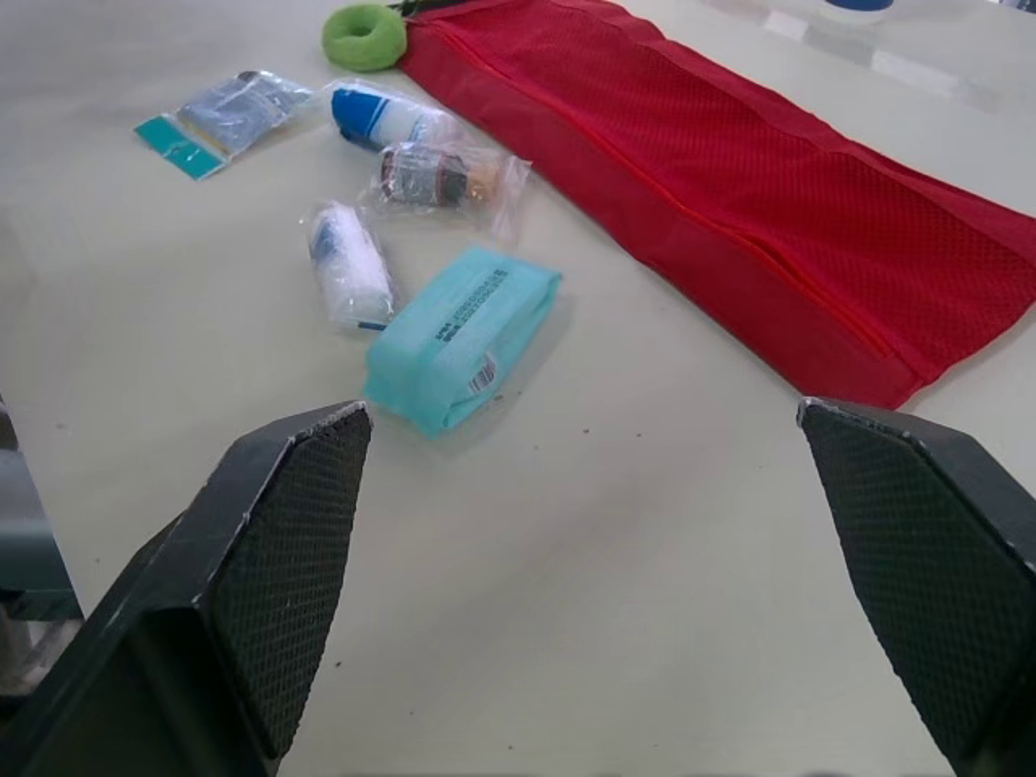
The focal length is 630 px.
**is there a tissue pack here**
Yes

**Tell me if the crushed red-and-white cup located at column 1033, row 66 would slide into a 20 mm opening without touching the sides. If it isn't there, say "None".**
None

